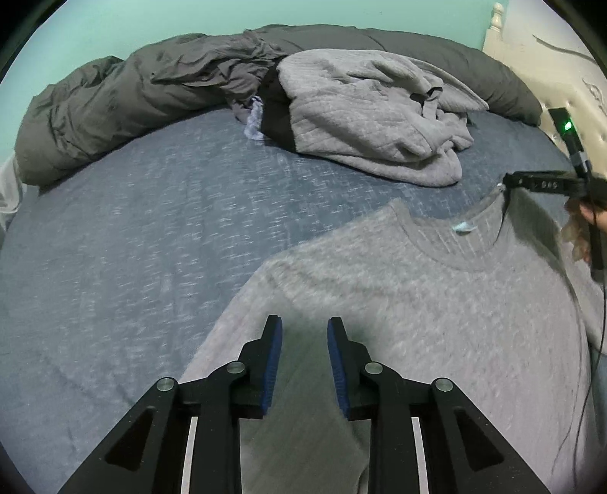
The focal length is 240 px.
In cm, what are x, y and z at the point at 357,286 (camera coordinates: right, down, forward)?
(4.4, 3.2, 18.7)

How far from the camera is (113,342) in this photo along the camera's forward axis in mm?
162

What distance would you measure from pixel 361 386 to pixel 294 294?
116 millimetres

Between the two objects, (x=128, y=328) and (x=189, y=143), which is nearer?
(x=128, y=328)

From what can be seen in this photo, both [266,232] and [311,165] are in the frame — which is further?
[311,165]

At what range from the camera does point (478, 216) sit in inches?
10.22

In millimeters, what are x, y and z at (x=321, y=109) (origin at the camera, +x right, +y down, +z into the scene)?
(21, -162, 243)

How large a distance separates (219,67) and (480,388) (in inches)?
21.90

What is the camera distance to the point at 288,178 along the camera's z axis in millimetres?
276

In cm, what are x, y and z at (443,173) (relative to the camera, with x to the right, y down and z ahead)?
(19.5, -10.5, 27.8)

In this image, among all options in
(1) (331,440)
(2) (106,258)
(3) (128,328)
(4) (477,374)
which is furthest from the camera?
(2) (106,258)

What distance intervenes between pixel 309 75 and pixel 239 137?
0.466ft

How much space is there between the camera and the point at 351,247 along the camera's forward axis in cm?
20.8

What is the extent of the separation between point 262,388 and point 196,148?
0.354 meters

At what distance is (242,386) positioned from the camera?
0.225ft

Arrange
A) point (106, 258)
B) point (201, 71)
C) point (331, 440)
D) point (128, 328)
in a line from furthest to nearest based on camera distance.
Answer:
point (201, 71), point (106, 258), point (128, 328), point (331, 440)

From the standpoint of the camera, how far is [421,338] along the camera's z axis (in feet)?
0.550

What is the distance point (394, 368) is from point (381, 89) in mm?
381

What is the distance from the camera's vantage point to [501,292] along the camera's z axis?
192 mm

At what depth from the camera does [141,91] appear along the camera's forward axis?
279 mm

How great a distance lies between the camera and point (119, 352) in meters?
0.157

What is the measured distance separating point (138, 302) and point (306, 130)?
27.2 cm

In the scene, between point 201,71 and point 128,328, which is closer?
point 128,328
